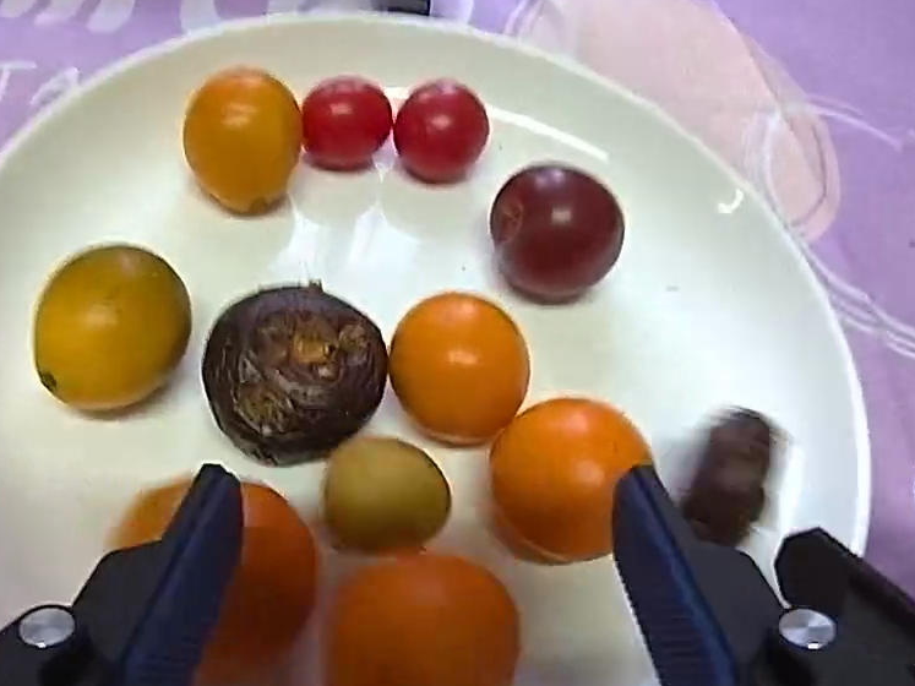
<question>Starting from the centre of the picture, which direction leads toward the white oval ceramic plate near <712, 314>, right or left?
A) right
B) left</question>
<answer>A)</answer>
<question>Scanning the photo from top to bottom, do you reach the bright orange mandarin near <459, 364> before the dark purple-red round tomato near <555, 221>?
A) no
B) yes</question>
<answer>A)</answer>
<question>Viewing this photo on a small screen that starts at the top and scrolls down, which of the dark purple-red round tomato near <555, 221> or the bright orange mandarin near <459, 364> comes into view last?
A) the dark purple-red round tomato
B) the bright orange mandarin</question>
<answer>B)</answer>
